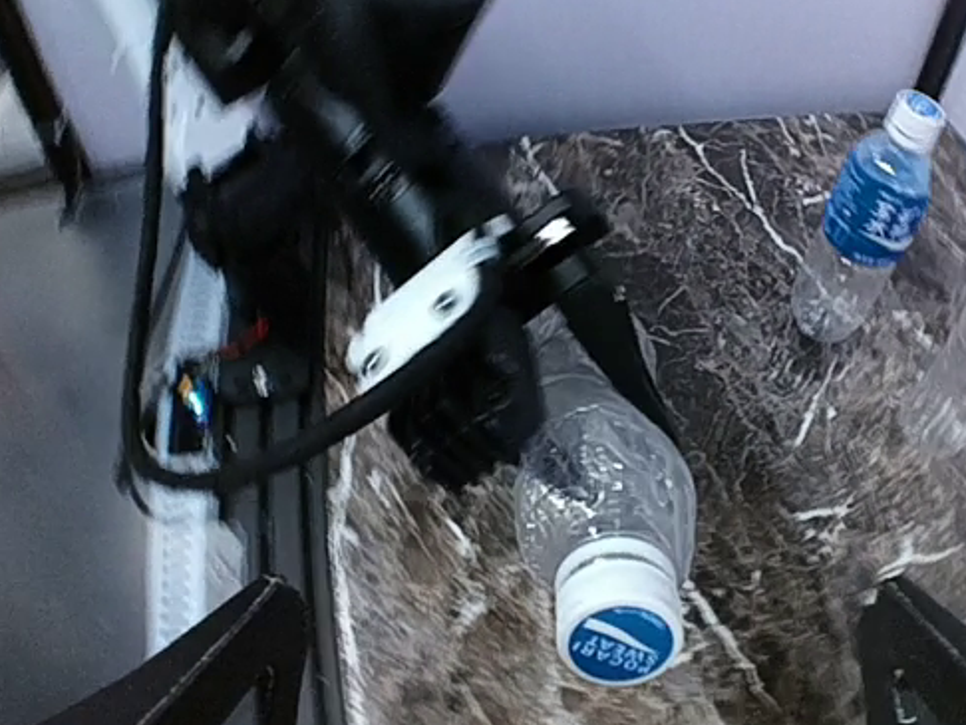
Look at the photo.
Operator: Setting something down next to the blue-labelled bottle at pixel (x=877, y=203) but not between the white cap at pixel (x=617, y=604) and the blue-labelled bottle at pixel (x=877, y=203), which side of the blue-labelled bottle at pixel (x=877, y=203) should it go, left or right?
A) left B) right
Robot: B)
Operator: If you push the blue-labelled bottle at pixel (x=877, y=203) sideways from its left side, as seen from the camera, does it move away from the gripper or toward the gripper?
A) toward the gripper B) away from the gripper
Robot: B)
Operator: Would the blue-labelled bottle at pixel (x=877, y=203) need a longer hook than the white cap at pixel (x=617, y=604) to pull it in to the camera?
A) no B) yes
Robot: B)
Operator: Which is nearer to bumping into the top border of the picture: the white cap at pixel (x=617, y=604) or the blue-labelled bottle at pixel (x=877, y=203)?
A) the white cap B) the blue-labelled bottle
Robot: B)
